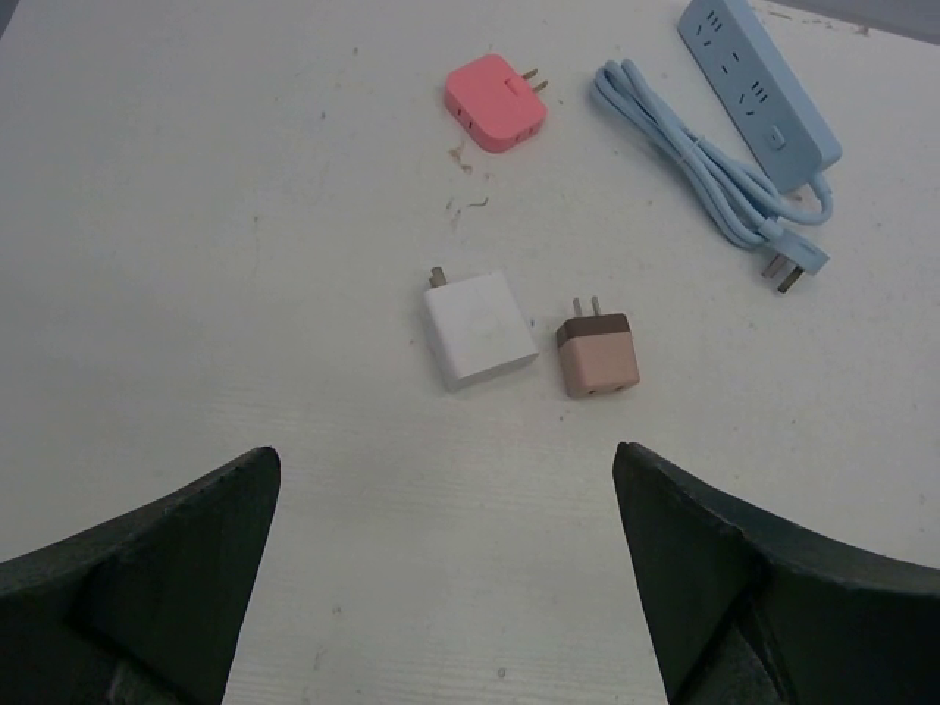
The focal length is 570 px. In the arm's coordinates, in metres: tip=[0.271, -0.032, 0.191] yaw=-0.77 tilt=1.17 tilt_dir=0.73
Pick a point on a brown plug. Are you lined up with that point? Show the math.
Brown plug: at (595, 344)
Where the gripper would land, going straight down: (407, 505)
Error right in the image ≈ 0.106 m
Error up in the image ≈ 0.092 m
Image right, in the arm's axes = (cos(yaw), sin(yaw)) = (cos(-0.77), sin(-0.77)) = (0.718, -0.696)
Image up, in the arm's axes = (-sin(yaw), cos(yaw)) = (0.696, 0.718)
Move = error right × image right + error up × image up = 0.106 × (0.718, -0.696) + 0.092 × (0.696, 0.718) = (0.140, -0.008) m
Goal = tip + move = (0.271, -0.032) + (0.140, -0.008) = (0.411, -0.040) m
Length of the move = √(0.140² + (-0.008)²) = 0.140 m
Lined up (within 0.02 m)? 0.140 ≥ 0.02, so no
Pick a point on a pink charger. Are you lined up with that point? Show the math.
Pink charger: at (494, 102)
Where the gripper would land, going straight down: (407, 505)
Error right in the image ≈ 0.049 m
Error up in the image ≈ 0.272 m
Image right, in the arm's axes = (cos(yaw), sin(yaw)) = (cos(-0.77), sin(-0.77)) = (0.718, -0.696)
Image up, in the arm's axes = (-sin(yaw), cos(yaw)) = (0.696, 0.718)
Move = error right × image right + error up × image up = 0.049 × (0.718, -0.696) + 0.272 × (0.696, 0.718) = (0.224, 0.161) m
Goal = tip + move = (0.271, -0.032) + (0.224, 0.161) = (0.495, 0.129) m
Length of the move = √(0.224² + 0.161²) = 0.276 m
Lined up (within 0.02 m)? 0.276 ≥ 0.02, so no
